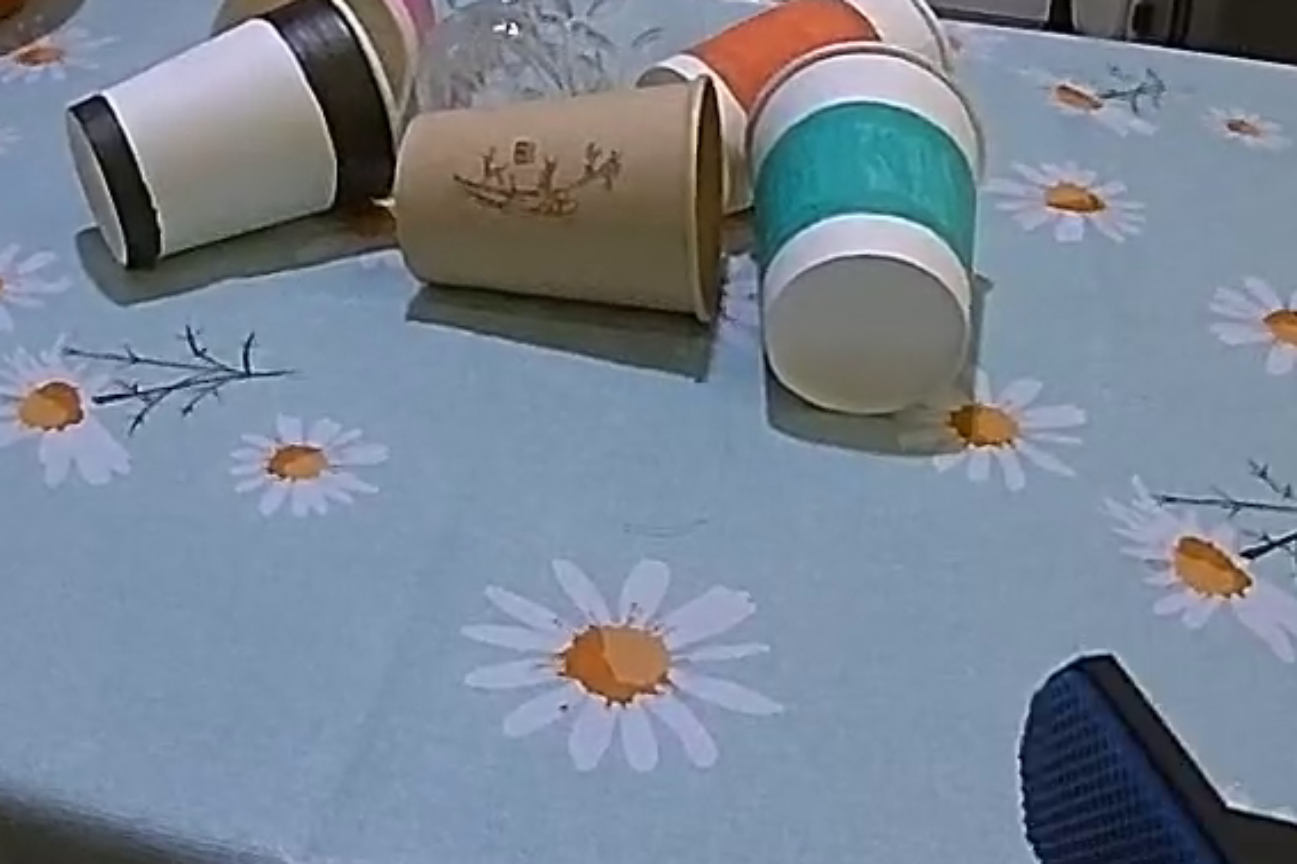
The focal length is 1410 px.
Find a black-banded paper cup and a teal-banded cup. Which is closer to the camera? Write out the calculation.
Black-banded paper cup: pixel (266, 120), depth ≈ 42.5 cm
Teal-banded cup: pixel (867, 150), depth ≈ 36.5 cm
Compare the depths: 36.5 < 42.5
Closer: teal-banded cup
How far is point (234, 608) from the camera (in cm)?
30.8
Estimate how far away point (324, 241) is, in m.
0.456
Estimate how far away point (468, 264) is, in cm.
40.4
